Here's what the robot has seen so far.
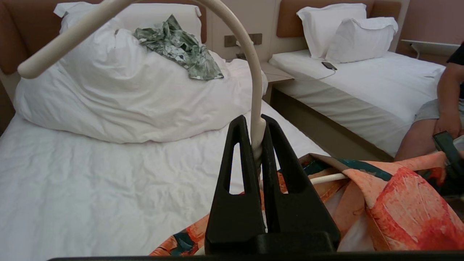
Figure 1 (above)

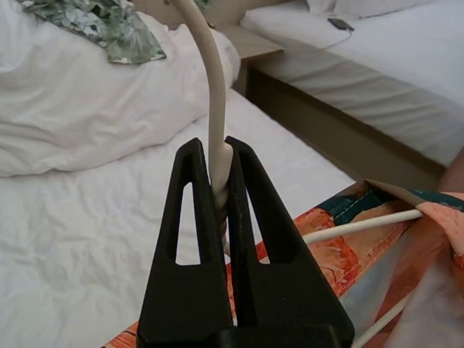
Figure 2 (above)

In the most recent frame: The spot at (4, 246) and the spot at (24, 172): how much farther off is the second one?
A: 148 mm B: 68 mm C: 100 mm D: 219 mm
A
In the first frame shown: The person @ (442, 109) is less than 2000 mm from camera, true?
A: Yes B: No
A
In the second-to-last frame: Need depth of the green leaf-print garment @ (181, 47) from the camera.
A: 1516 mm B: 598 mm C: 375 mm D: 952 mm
D
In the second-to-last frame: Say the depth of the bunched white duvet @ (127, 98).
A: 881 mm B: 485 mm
A
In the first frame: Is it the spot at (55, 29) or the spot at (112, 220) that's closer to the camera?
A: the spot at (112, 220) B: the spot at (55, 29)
A
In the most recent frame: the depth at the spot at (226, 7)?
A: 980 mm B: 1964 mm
B
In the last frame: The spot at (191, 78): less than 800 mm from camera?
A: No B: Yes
A
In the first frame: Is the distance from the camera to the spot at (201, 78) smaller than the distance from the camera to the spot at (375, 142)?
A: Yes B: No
A
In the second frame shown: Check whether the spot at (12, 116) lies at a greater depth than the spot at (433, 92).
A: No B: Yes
A
